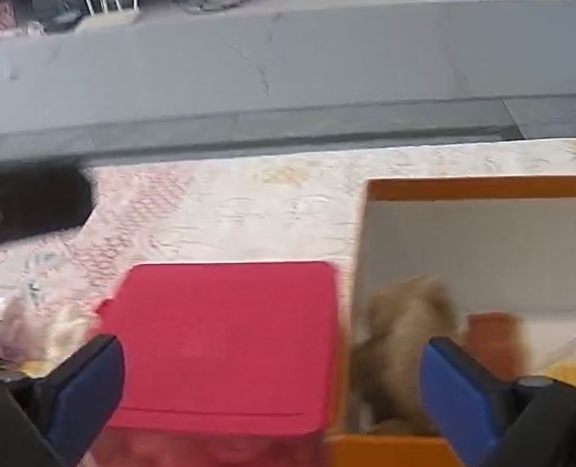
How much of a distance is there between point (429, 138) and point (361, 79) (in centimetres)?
30.3

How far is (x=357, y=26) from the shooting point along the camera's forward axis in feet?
5.516

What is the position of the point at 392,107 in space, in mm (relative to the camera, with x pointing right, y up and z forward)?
(293, 353, 1776)

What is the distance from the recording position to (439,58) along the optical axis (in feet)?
5.583

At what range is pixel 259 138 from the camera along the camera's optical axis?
1.710m

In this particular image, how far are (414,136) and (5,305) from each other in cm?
130.9

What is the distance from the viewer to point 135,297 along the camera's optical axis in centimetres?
33.3

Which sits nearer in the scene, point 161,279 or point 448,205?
point 161,279

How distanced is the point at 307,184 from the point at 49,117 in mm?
1524

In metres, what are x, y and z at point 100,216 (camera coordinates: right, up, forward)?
(-0.193, 0.017, 0.648)

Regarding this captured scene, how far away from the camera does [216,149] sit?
1690mm

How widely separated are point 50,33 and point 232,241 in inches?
60.31

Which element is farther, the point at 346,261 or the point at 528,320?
the point at 346,261

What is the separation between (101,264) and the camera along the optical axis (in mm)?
569

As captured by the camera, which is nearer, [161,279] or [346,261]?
[161,279]

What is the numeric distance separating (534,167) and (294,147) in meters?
1.056

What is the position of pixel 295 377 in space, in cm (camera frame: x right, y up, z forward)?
(0.3, -6.2, 27.4)

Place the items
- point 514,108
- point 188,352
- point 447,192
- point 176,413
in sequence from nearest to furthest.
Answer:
point 176,413 → point 188,352 → point 447,192 → point 514,108

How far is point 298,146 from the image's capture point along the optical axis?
1.644 metres

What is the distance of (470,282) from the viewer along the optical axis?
0.428m

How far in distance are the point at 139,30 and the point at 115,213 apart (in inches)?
49.32

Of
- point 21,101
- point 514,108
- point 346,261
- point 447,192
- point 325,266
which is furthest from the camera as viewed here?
point 21,101

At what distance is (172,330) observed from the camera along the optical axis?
30.9 cm
